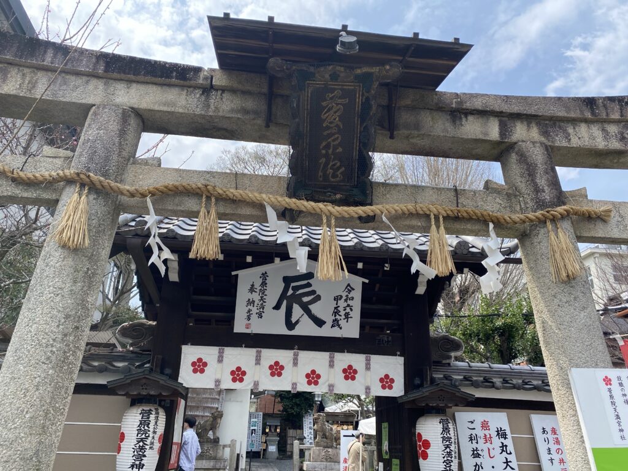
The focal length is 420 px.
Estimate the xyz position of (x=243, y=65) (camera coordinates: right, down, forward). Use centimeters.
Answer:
(-64, -155, 386)

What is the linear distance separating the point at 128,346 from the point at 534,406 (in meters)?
6.40

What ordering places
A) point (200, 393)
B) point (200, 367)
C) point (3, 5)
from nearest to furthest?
point (200, 367) < point (3, 5) < point (200, 393)

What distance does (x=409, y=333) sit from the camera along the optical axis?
636cm

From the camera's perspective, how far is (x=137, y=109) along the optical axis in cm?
382

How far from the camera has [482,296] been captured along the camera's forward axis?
42.1ft

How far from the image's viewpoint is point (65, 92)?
3721mm

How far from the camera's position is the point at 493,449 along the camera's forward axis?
5902 mm

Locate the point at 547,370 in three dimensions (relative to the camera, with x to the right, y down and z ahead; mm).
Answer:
(1935, 1118, 3514)

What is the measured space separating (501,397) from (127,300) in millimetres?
11782

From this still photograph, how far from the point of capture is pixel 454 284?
14227 mm

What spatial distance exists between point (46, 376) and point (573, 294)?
3.97m

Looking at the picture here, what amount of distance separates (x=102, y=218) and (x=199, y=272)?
119 inches

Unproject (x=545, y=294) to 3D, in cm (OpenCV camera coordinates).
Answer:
(193, 49, 355)

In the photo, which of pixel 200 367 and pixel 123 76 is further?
pixel 200 367

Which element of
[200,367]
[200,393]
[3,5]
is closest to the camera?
[200,367]

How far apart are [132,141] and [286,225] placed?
1595 mm

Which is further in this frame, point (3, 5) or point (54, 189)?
point (3, 5)

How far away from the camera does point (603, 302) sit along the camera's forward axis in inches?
620

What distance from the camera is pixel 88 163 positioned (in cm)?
346

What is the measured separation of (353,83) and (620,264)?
601 inches

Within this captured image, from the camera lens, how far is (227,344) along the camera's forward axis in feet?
19.7

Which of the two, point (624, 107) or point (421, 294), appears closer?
point (624, 107)
